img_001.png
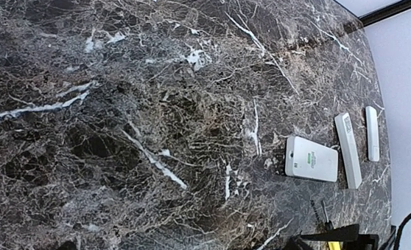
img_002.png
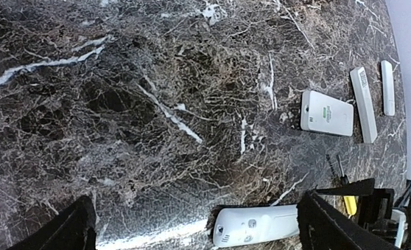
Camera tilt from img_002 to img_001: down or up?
Up.
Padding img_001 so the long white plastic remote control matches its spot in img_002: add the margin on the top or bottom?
Bottom.
